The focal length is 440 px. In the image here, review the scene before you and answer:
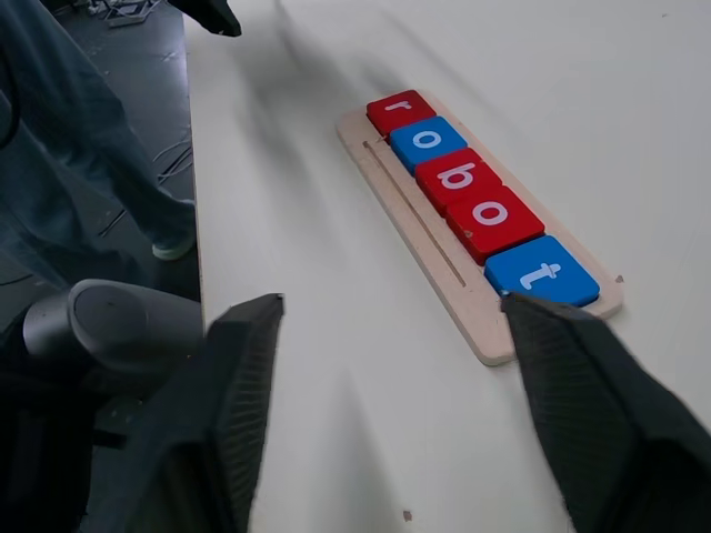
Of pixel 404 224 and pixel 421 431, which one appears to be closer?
pixel 421 431

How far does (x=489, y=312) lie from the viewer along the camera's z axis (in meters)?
0.162

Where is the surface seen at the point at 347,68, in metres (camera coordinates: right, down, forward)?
(-0.001, -0.137, 0.298)

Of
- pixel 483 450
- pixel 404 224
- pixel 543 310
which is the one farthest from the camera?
pixel 404 224

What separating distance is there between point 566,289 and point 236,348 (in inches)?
5.11

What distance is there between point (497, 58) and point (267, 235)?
0.191 meters

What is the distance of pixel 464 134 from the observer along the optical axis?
9.17 inches

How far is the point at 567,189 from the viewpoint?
0.202m

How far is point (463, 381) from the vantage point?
0.153 m

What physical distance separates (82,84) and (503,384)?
1012 millimetres

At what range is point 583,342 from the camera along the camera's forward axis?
7.1cm

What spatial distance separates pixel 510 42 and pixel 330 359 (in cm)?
24.8

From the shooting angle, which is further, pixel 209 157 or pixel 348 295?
pixel 209 157

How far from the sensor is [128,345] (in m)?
0.393

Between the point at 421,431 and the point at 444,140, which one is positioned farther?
the point at 444,140

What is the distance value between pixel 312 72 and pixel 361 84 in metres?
0.041

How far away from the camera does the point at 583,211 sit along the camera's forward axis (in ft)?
0.630

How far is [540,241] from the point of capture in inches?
6.87

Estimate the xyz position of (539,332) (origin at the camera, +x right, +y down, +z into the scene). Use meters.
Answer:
(0.037, 0.013, 0.085)

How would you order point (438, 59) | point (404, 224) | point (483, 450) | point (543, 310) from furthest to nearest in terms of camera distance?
point (438, 59)
point (404, 224)
point (483, 450)
point (543, 310)

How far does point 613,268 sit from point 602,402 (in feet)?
0.417

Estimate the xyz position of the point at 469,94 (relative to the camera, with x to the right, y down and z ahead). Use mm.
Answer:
(71, -102, 257)

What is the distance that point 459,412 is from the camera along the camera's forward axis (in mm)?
146
